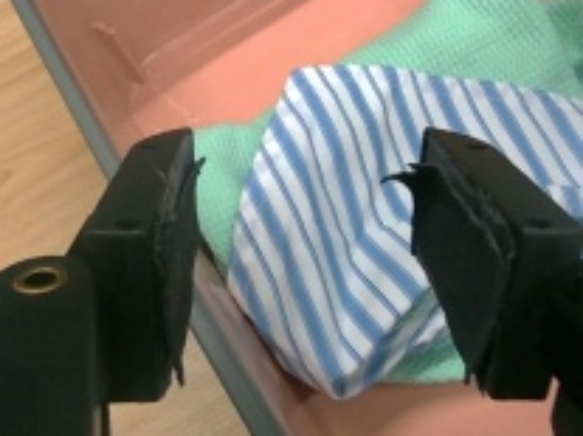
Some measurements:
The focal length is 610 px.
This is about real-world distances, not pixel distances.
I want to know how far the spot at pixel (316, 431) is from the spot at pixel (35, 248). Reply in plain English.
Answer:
roughly 0.141 m
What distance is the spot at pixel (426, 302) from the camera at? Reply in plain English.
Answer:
Its depth is about 0.183 m.
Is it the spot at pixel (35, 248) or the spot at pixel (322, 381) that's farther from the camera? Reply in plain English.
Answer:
The spot at pixel (35, 248) lies farther out.
